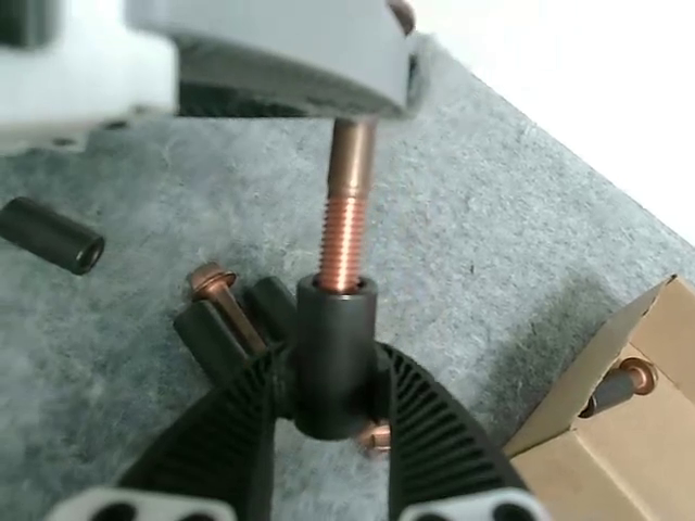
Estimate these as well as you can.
<question>Estimate the distance from the camera to the spot at pixel 9,232. [centimeters]</question>
<answer>18.2 cm</answer>
<question>distance from the spot at pixel 641,399 to the spot at pixel 657,272, in centimeters?</question>
<answer>12.7 cm</answer>
<question>Tell me the distance between the camera and the spot at pixel 269,263. [centimeters]</question>
<answer>22.7 cm</answer>
<question>Distance, the spot at pixel 305,97 to the spot at pixel 409,343, in centimeters?</question>
<answer>16.8 cm</answer>
<question>How far is the spot at pixel 305,97 from where the picture was taken, in centimeters?</question>
<answer>7.9 cm</answer>
